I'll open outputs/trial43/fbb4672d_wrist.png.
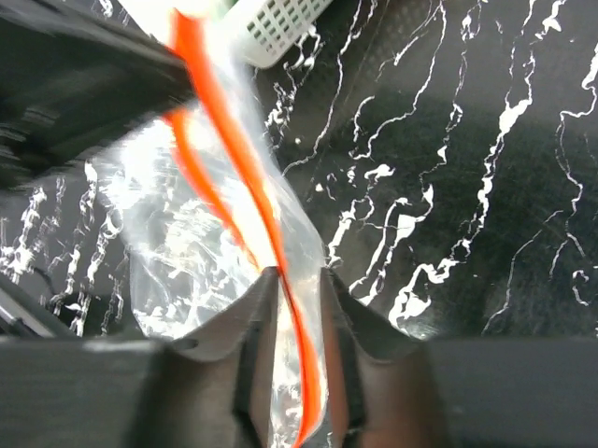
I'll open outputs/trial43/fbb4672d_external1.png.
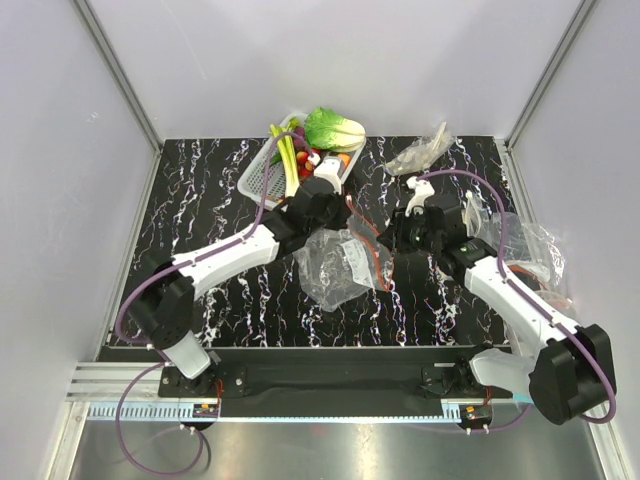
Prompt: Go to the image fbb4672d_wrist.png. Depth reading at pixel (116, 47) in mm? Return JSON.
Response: {"answer_mm": 128}

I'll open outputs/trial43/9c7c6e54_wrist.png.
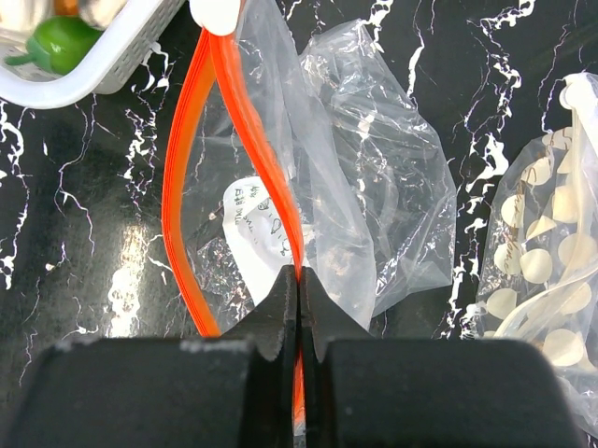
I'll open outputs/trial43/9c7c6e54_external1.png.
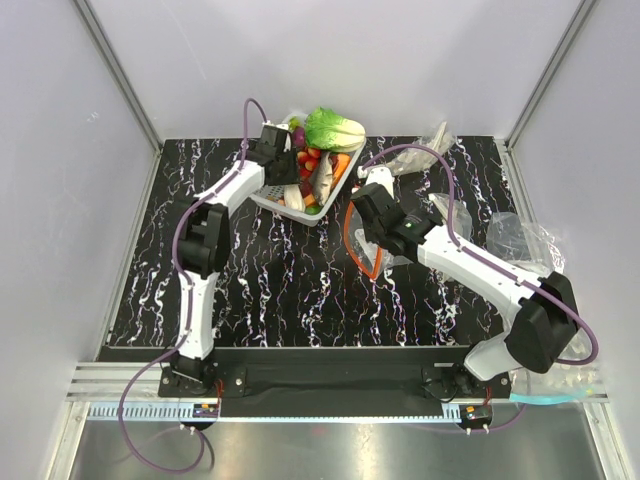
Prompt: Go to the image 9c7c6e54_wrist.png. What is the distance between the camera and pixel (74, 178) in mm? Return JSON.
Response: {"answer_mm": 294}

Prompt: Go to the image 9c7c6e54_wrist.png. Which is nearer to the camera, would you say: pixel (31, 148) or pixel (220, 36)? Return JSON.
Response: {"answer": "pixel (220, 36)"}

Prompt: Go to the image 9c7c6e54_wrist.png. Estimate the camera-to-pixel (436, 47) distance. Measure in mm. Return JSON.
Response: {"answer_mm": 327}

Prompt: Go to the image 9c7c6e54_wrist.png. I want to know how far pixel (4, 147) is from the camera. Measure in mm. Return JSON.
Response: {"answer_mm": 288}

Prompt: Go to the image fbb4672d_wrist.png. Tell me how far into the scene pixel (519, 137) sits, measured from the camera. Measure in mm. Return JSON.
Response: {"answer_mm": 260}

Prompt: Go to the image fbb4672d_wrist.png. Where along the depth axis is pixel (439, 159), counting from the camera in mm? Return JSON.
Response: {"answer_mm": 280}

